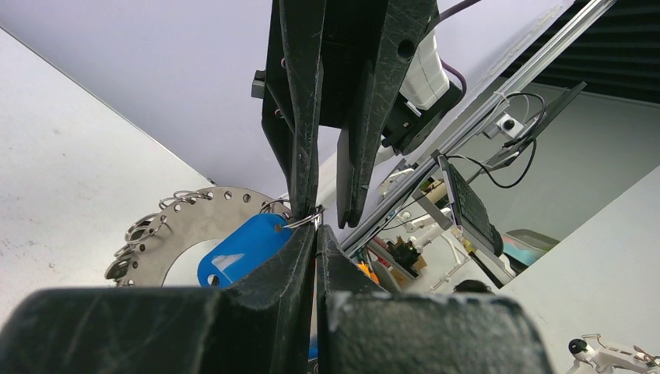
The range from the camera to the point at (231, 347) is 0.04 m.
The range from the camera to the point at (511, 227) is 2.73 m.
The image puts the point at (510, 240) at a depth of 2.68 m.
